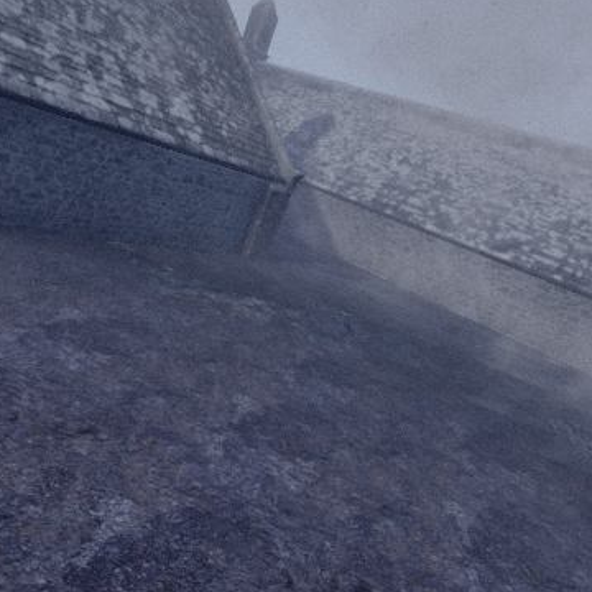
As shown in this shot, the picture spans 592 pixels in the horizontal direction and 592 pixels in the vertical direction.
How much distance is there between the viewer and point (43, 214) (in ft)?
39.1

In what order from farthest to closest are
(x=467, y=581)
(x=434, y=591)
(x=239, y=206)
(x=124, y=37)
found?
(x=239, y=206) → (x=124, y=37) → (x=467, y=581) → (x=434, y=591)

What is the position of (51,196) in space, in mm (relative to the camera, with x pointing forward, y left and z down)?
(11919, 5685, -2282)

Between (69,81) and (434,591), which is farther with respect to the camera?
(69,81)

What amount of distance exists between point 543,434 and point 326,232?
57.8ft

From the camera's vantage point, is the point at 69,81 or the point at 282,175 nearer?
the point at 69,81

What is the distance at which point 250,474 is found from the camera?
612 cm

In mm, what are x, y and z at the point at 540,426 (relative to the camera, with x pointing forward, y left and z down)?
(12516, -5585, 3064)

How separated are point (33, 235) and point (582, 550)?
12.0m

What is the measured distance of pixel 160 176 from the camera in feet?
47.0

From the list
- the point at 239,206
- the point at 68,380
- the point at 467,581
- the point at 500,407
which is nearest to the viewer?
the point at 467,581

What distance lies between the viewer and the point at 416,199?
26.6 m

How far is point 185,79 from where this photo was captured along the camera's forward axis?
51.7 feet

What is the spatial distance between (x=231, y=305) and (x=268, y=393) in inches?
170

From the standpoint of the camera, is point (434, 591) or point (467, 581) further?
point (467, 581)

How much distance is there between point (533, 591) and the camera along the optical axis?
20.1 feet

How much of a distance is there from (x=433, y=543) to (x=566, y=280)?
743 inches

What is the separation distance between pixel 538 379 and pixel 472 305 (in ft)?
23.3

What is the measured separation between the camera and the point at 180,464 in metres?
5.76

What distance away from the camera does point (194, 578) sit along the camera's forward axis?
14.2 ft

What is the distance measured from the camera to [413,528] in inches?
252

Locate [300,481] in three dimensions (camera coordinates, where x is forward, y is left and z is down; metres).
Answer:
(6.41, -0.03, 2.31)

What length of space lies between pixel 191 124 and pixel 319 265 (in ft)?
31.0
